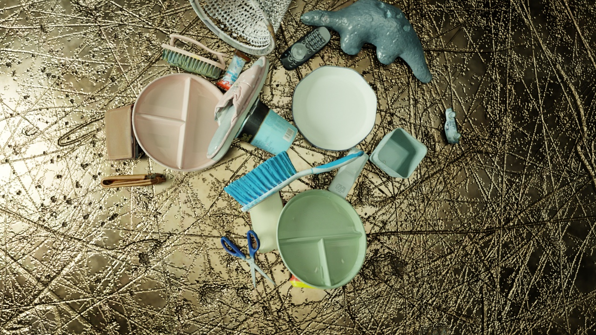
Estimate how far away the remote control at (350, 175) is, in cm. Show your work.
Edges: (362, 150), (336, 194)
Physical size across the view ≈ 12.2 cm
Size in pixels = √((362 − 336)² + (194 − 150)²) = 51 px
Focal length ≈ 430 px
Distance from the camera = focal length × physical size ÷ size in pixels = 430 × 12.2 ÷ 51 = 102.9 cm
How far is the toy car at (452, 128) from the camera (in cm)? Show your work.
Edges: (447, 108), (455, 143)
Physical size across the view ≈ 8.9 cm
Size in pixels = √((455 − 447)² + (143 − 108)²) = 36 px
Distance from the camera = focal length × physical size ÷ size in pixels = 430 × 8.9 ÷ 36 = 106.3 cm
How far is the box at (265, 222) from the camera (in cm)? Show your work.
Edges: (263, 200), (275, 249)
Physical size across the view ≈ 12.0 cm
Size in pixels = √((275 − 263)² + (249 − 200)²) = 50 px
Distance from the camera = focal length × physical size ÷ size in pixels = 430 × 12.0 ÷ 50 = 103.2 cm
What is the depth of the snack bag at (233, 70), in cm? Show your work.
Edges: (244, 53), (222, 89)
Physical size across the view ≈ 10.2 cm
Size in pixels = √((244 − 222)² + (89 − 53)²) = 42 px
Distance from the camera = focal length × physical size ÷ size in pixels = 430 × 10.2 ÷ 42 = 104.4 cm
